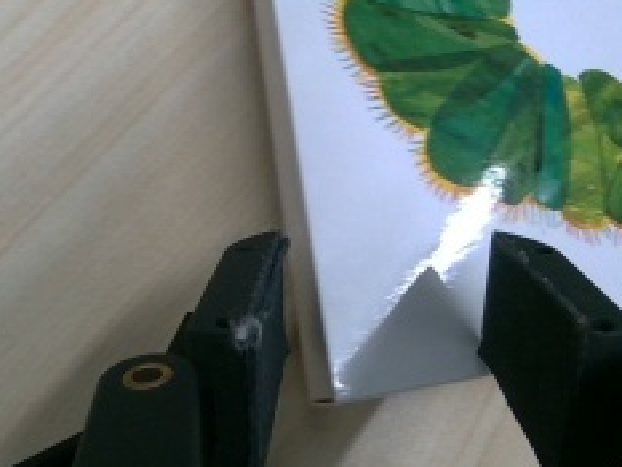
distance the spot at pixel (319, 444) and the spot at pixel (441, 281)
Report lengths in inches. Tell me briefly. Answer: From the spot at pixel (319, 444) to the spot at pixel (441, 281) it is 1.9 inches.
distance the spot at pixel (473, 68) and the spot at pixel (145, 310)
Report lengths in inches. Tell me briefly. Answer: From the spot at pixel (473, 68) to the spot at pixel (145, 310) it is 3.5 inches.
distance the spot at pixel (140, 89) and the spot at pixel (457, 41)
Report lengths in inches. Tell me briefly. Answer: From the spot at pixel (140, 89) to the spot at pixel (457, 41) it is 2.9 inches.
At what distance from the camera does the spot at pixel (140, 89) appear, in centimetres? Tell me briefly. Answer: The depth of the spot at pixel (140, 89) is 13.5 centimetres.
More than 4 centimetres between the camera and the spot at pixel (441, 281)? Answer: Yes.
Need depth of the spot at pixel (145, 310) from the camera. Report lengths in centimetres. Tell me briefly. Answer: The distance from the camera to the spot at pixel (145, 310) is 12.0 centimetres.
